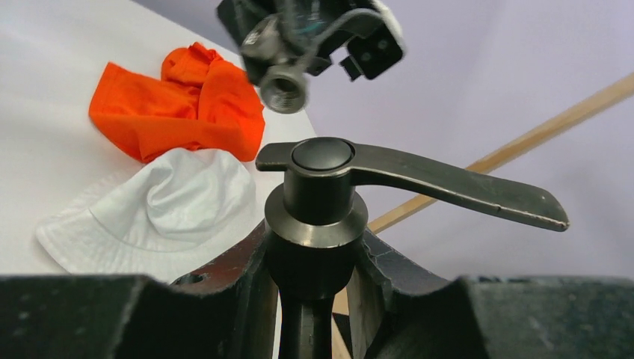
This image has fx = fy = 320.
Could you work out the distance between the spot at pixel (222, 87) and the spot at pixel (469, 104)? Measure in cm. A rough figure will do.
Roughly 51 centimetres in a straight line.

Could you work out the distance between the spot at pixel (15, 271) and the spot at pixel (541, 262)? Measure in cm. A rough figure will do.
Roughly 75 centimetres in a straight line.

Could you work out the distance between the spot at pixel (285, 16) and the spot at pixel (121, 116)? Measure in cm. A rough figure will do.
Roughly 35 centimetres in a straight line.

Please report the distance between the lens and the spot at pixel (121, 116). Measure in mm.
Looks like 416 millimetres.

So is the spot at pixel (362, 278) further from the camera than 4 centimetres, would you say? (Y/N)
Y.

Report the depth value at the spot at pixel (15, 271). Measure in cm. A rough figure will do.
Estimated at 28 centimetres.

